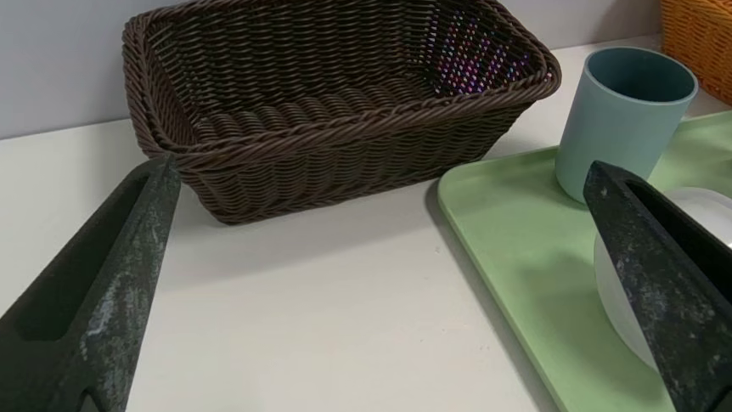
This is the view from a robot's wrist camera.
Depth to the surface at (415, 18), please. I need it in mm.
509

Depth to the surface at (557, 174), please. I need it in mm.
438

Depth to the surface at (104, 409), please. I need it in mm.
82

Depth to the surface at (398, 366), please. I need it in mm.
333

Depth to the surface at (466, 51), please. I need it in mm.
482

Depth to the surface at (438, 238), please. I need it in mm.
406

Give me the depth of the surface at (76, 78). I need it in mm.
461

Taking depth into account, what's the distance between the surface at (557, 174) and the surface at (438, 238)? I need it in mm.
113

